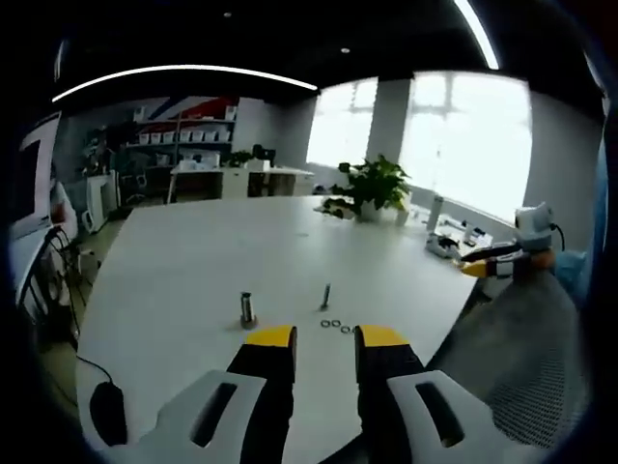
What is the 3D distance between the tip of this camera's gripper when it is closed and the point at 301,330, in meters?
0.246

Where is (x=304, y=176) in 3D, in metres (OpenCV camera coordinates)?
(-0.296, -0.969, 3.288)

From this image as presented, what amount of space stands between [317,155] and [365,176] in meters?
3.488

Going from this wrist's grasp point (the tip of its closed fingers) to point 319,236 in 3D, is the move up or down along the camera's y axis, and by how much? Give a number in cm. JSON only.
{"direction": "up", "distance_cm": 4.5}

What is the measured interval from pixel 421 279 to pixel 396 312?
204 millimetres

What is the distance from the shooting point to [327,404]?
0.206 metres

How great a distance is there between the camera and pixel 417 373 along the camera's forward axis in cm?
6.2

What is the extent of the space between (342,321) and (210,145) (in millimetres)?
5518

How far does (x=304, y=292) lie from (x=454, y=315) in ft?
1.245

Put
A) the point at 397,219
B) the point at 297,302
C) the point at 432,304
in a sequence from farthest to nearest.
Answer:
the point at 397,219
the point at 432,304
the point at 297,302

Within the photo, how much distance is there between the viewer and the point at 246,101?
4493 mm

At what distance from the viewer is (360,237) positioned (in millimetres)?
822

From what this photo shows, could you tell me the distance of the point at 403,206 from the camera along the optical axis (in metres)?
1.088

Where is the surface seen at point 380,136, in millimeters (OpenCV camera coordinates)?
(901, -1513, 2809)

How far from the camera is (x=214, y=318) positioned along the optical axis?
1.032 feet

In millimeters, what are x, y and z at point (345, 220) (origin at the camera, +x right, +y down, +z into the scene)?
(112, -69, 1004)

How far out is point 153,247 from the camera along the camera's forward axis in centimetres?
47.1

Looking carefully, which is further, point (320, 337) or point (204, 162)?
point (204, 162)

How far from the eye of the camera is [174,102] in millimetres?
3408

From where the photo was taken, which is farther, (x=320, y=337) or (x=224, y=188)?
(x=224, y=188)

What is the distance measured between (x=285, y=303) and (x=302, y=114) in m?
5.171

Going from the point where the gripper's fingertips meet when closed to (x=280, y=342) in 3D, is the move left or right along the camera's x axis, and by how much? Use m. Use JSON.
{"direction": "left", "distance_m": 0.017}

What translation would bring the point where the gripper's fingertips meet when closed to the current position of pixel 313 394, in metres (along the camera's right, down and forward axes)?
(-0.010, 0.170, 0.095)

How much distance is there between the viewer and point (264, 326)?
32.8cm

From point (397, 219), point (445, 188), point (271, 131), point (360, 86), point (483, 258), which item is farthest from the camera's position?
point (271, 131)

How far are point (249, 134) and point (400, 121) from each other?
159.42 inches

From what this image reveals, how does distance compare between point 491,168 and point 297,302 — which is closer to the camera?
point 297,302
